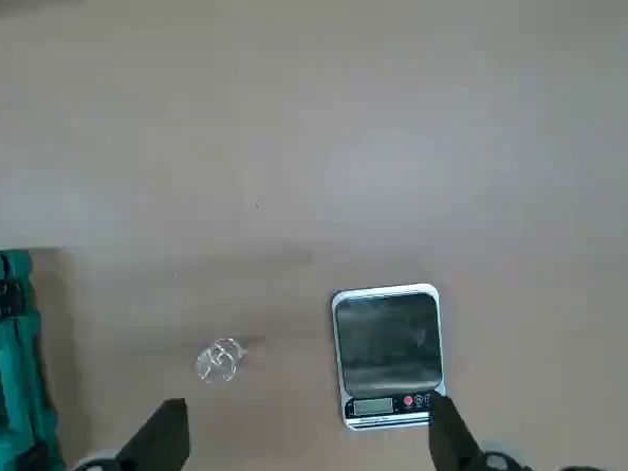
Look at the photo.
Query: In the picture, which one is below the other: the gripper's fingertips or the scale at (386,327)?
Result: the gripper's fingertips
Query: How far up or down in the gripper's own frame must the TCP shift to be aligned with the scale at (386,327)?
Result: down 90 millimeters
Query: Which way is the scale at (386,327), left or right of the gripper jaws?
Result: right
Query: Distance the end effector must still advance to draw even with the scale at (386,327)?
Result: 396 millimeters
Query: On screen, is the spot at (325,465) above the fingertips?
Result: no
